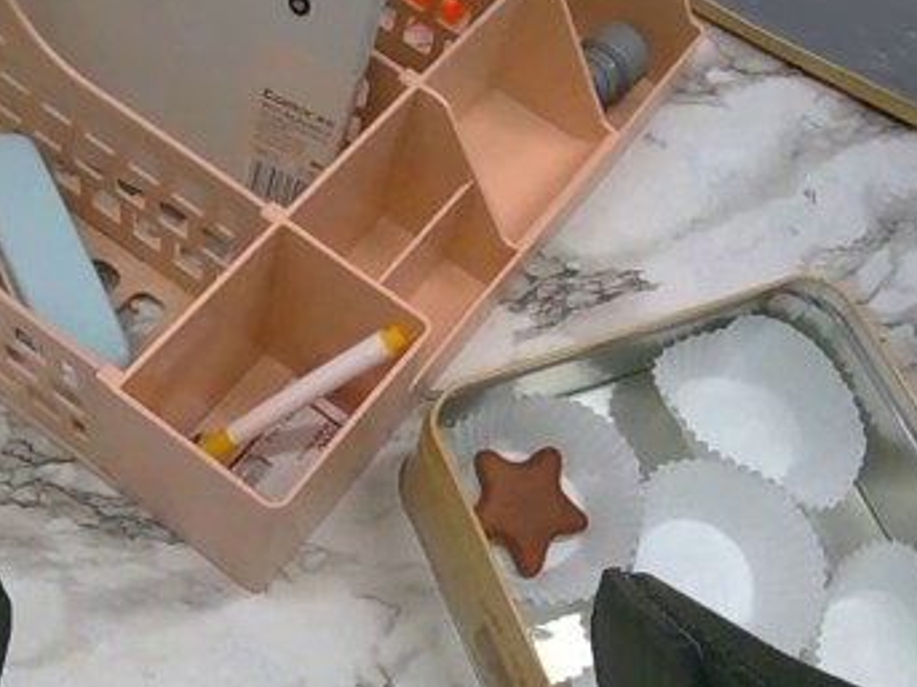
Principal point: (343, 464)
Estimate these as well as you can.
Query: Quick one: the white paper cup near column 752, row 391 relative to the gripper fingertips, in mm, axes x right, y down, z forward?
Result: (177, -49, 287)
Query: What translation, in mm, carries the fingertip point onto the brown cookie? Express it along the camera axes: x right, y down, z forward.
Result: (76, -1, 245)
